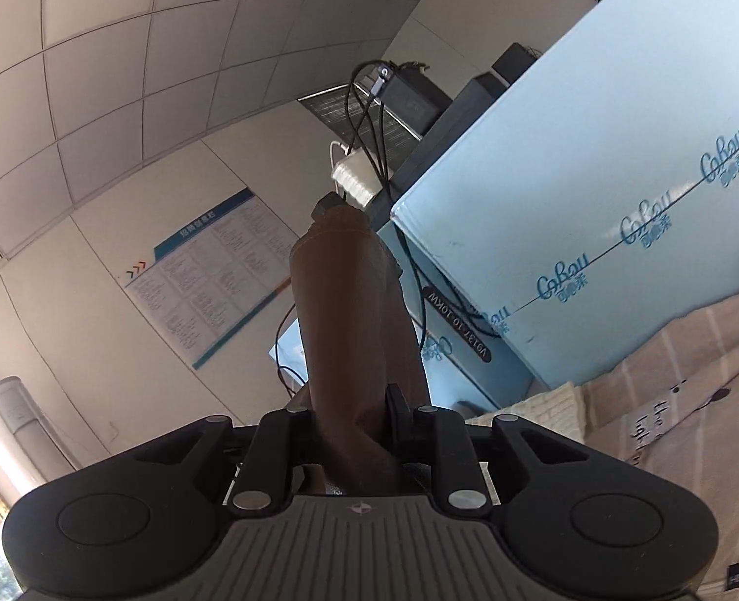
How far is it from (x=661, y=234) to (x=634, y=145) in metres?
0.07

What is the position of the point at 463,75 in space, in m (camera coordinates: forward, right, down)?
(3.257, 1.010, -2.379)

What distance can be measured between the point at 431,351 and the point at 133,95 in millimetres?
2181

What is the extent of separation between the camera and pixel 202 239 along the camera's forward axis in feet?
7.21

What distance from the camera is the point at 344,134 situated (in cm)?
328.5

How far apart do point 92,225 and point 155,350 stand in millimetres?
965

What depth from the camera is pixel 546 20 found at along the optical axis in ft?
7.84

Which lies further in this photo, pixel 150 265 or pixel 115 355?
pixel 150 265

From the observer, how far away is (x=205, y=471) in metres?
0.07

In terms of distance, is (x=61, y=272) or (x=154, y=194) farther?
(x=154, y=194)

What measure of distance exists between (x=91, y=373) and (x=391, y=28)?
4.10 m

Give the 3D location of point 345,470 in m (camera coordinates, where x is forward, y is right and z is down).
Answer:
(0.092, -0.006, 0.046)

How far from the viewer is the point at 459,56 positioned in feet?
10.29

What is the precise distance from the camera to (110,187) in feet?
6.46

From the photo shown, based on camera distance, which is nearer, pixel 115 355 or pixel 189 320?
pixel 115 355

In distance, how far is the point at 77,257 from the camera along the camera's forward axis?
1722mm

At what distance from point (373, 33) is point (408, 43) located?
51.8 centimetres

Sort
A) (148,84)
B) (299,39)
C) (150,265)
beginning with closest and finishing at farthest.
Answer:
(148,84)
(150,265)
(299,39)

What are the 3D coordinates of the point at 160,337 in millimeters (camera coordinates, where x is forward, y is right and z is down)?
(1850, -1196, 210)

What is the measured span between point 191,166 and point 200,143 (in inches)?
10.37

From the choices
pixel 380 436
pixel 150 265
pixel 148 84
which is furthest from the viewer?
pixel 150 265

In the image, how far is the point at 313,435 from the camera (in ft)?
0.32

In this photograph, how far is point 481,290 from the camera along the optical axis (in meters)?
0.30
